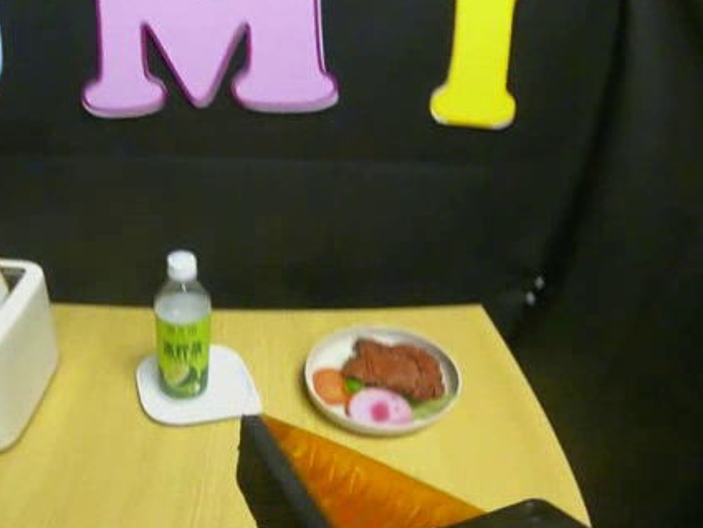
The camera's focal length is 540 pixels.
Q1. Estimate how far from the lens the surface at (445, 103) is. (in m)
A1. ~0.722m

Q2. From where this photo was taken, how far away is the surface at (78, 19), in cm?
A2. ~54.3cm

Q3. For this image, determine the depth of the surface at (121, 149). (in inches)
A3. ~25.8in

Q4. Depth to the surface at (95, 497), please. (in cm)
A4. ~45.6cm

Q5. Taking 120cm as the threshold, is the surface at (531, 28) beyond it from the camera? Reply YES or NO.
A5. NO

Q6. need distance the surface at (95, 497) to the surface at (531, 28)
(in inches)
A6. ~33.7in

